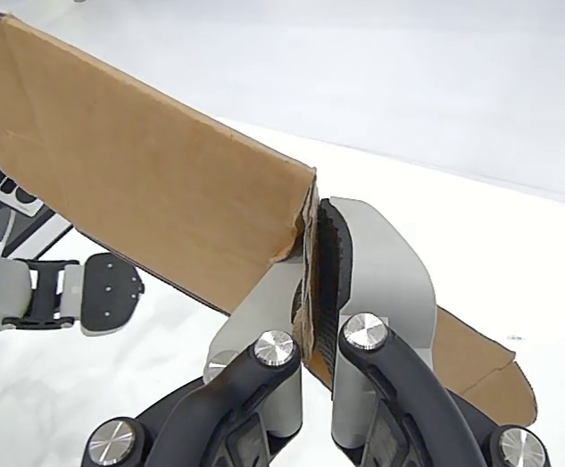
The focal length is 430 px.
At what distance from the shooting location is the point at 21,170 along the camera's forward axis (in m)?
0.147

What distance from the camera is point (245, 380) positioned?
80mm

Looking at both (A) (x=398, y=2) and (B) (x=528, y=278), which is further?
(A) (x=398, y=2)

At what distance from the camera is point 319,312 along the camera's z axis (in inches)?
4.77

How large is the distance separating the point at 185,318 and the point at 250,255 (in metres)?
0.350

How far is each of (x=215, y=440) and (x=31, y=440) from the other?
0.452m

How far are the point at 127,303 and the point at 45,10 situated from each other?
4816 mm

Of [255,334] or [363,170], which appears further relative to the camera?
[363,170]

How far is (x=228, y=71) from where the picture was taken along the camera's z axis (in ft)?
7.337

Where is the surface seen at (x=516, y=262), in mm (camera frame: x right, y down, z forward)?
(199, 28, 354)

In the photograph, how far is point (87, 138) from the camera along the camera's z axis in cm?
12.6

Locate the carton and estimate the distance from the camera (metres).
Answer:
(118,158), 0.126 metres

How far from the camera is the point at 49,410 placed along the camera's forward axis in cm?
44.1

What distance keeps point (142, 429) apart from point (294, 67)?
2124 millimetres

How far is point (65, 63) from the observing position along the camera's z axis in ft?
0.378

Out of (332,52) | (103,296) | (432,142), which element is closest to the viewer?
(103,296)

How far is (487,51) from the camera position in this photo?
5.313 ft

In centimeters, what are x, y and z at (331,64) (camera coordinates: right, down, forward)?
(19.3, -76.6, 194.7)
